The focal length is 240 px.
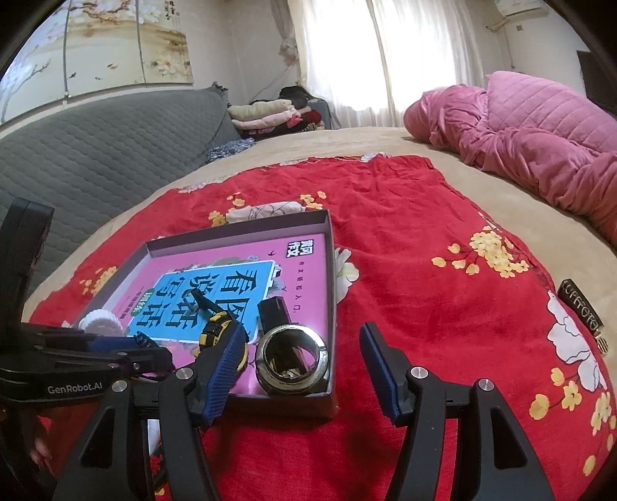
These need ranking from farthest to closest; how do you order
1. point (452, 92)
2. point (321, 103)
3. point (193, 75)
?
1. point (321, 103)
2. point (193, 75)
3. point (452, 92)

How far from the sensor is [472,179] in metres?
0.435

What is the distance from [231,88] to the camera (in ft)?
6.329

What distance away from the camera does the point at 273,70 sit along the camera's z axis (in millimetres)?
2052

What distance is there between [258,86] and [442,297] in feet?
9.671

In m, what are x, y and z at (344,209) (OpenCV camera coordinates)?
(0.062, -0.084, 0.359)

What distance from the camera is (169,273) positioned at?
0.956 feet

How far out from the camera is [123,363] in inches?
4.08

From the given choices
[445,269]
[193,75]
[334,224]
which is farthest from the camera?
[193,75]

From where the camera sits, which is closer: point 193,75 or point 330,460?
point 330,460

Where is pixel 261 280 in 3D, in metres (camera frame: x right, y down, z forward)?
(-0.044, 0.016, 0.242)

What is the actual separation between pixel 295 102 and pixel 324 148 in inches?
62.43

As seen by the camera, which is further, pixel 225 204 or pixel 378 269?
pixel 225 204

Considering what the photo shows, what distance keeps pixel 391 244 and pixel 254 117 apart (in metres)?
1.844

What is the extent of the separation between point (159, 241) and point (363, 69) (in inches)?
107.80

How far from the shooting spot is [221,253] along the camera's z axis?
303 mm

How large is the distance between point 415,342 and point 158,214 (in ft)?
2.081

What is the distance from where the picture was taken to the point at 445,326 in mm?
161

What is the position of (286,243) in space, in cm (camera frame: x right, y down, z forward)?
(-2.2, -2.5, 29.3)

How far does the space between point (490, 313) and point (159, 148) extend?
52.67 inches

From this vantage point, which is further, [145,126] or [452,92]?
[145,126]

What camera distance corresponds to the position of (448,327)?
15.9 centimetres

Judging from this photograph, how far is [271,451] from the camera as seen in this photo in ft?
0.363
